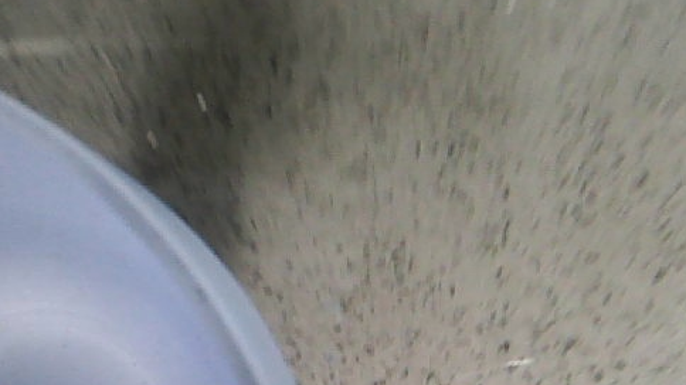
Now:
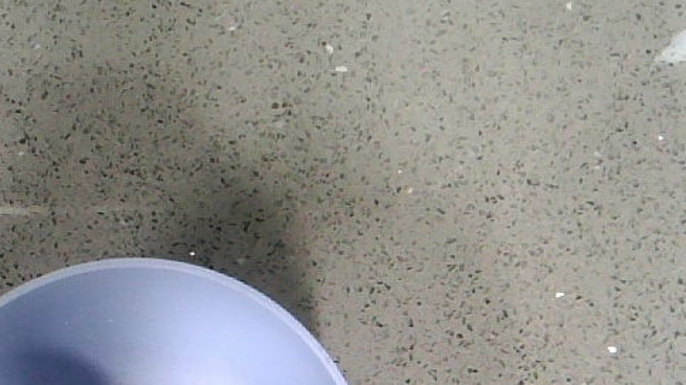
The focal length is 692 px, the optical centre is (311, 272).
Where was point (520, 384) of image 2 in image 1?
[658, 275]
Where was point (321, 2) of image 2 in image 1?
out of view
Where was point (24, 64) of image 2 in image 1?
out of view
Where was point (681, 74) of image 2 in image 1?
out of view
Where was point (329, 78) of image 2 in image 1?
out of view
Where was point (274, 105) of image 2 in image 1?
out of view
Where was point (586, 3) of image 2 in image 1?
out of view
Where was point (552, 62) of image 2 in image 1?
out of view
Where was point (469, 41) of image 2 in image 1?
out of view
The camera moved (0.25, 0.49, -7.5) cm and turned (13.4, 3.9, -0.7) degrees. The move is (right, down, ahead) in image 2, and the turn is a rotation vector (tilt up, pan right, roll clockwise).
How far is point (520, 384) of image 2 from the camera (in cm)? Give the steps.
Match in image 1: (658, 275)
Lens distortion: small
With the camera's turn undone = (658, 275) rotated by (-13.4, -3.9, 0.7) degrees = (609, 441)
Shift in x = 609 - 520 = 89 px
Pixels from centre = 609 - 311 = 298 px
Depth = (focal length * move right - pixels from centre * move ahead) / shift = (692 * 0.25 - 298 * (-7.5)) / 89 = (173 - (-2235)) / 89 = 2408 / 89 = 27.1 cm
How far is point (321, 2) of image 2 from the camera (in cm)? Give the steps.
Match in image 1: out of view, so can't triangulate
Estimated depth ~ 31.0 cm
